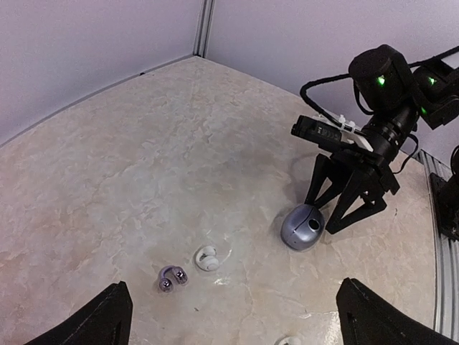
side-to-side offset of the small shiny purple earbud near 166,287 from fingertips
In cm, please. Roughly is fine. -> 6 cm to the left
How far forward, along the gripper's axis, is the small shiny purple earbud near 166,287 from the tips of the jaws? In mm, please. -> 89 mm
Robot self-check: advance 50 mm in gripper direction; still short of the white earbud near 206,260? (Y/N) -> Y
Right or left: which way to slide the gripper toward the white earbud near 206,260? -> Left
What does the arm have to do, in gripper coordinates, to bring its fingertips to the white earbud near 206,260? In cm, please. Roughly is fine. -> 3 cm to the left, 10 cm down, 12 cm forward
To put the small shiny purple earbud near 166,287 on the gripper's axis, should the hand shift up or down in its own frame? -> Down
